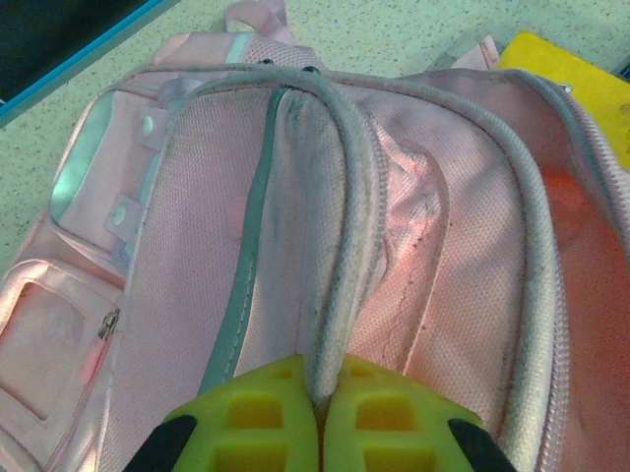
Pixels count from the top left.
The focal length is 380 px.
What's farther from the viewpoint: the student bag at (197,226) or point (330,120)?
A) point (330,120) B) the student bag at (197,226)
Answer: B
What's farther from the viewpoint: point (470,31) or point (261,284)?
A) point (261,284) B) point (470,31)
Answer: B
What's farther from the viewpoint: point (396,214) or point (440,405)?
A) point (440,405) B) point (396,214)
Answer: B
